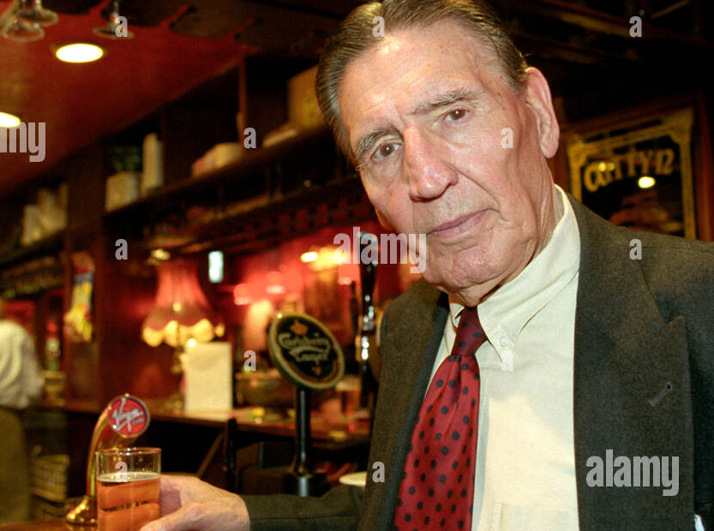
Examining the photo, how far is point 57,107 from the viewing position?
6.53m

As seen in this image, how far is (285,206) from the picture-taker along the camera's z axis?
539 cm

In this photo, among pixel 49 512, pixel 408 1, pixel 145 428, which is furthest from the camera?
pixel 49 512

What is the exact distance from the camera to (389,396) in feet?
5.22

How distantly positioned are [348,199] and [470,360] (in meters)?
3.76

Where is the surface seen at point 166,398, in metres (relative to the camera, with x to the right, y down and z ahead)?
(-1.76, 1.24, 7.15)

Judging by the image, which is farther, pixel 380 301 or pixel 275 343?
pixel 380 301

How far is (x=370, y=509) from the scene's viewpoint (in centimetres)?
141

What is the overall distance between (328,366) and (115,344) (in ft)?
17.2

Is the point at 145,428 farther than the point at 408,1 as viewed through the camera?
Yes

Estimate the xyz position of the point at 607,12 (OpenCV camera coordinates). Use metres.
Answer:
(1.14, -1.15, 3.49)

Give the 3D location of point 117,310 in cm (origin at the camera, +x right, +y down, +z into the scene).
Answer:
(-227, 43, 736)

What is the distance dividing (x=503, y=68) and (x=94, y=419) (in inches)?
250

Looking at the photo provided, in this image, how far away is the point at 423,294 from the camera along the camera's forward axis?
5.50 feet

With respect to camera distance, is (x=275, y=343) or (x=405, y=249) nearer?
(x=405, y=249)

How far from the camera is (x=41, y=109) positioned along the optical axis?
21.6ft

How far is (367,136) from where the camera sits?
1365 millimetres

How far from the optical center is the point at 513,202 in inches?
50.2

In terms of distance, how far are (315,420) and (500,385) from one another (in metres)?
3.23

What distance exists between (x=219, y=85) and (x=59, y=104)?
4.98 ft

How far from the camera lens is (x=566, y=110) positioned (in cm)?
378

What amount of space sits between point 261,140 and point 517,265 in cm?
422

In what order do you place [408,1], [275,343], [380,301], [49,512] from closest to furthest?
1. [408,1]
2. [275,343]
3. [380,301]
4. [49,512]
